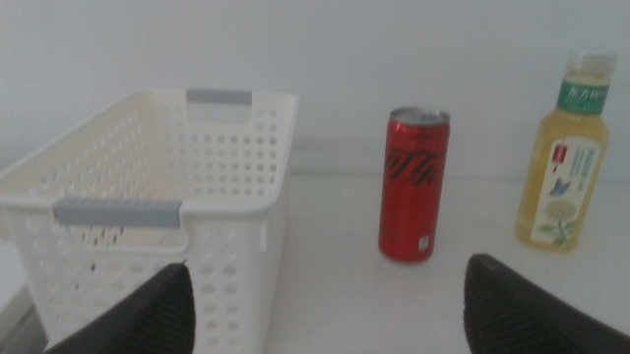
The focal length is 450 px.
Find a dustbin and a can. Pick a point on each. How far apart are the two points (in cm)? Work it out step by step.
Dustbin: at (227, 187), depth ≈ 52.2 cm
Can: at (413, 185), depth ≈ 40.1 cm
Difference across the image ≈ 19.1 cm
Depth difference = 52.2 - 40.1 = 12.1 cm
Total distance = √(difference across the image² + depth difference²) = √(19.1² + 12.1²) = 22.6 cm
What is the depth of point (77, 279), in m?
0.276
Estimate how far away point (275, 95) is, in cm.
47.5
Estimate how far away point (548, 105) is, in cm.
59.7
